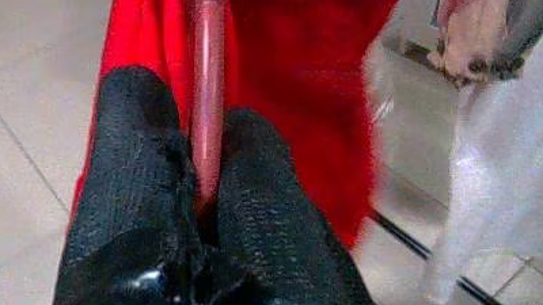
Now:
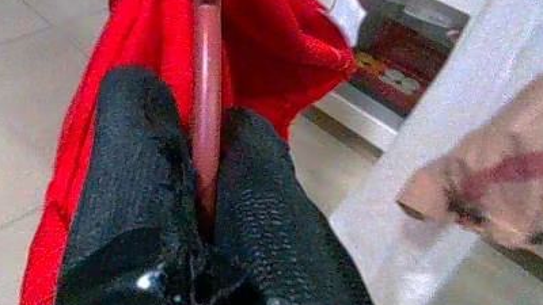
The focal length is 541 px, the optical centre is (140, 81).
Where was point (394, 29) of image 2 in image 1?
out of view
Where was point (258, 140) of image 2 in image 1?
on the gripper
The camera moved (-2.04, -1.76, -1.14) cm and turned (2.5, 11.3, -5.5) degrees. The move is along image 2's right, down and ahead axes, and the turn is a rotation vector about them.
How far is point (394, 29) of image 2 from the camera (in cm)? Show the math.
In image 1: out of view, so can't triangulate
Estimated depth ≈ 114.9 cm
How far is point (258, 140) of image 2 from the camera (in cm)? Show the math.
In image 1: it moves with the camera, so can't triangulate
Estimated depth ≈ 8.0 cm
